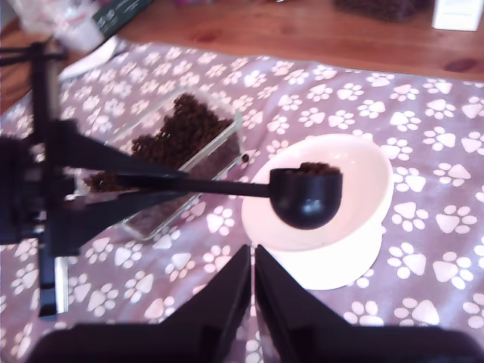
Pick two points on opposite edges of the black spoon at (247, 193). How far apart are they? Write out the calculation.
Physical size ~ 15.1 cm
Edge pixels: (117, 180), (339, 203)
Size in pixels = sqrt((339 - 117)**2 + (203 - 180)**2) = 223 px
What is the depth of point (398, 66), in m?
0.461
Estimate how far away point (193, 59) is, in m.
0.579
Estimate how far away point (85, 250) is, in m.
0.388
